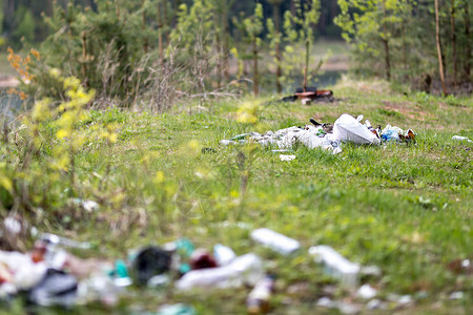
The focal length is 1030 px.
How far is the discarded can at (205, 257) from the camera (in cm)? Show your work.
Endpoints: (189, 263), (217, 263)
Actual size ≈ 17.3 cm
Size in pixels = 217 - 189 = 28 px
Distance = focal length × actual size / size in pixels = 1030 × 17.3 / 28 = 636.4 cm
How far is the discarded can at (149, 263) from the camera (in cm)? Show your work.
Endpoints: (145, 246), (145, 285)
Actual size ≈ 24.1 cm
Size in pixels = 285 - 246 = 39 px
Distance = focal length × actual size / size in pixels = 1030 × 24.1 / 39 = 636.5 cm
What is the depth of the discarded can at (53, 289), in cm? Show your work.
Endpoints: (30, 289), (76, 289)
Actual size ≈ 26.1 cm
Size in pixels = 76 - 30 = 46 px
Distance = focal length × actual size / size in pixels = 1030 × 26.1 / 46 = 584.4 cm
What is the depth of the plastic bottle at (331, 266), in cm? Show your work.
Endpoints: (308, 249), (357, 279)
Actual size ≈ 36.3 cm
Size in pixels = √((357 - 308)² + (279 - 249)²) = 57 px
Distance = focal length × actual size / size in pixels = 1030 × 36.3 / 57 = 655.9 cm
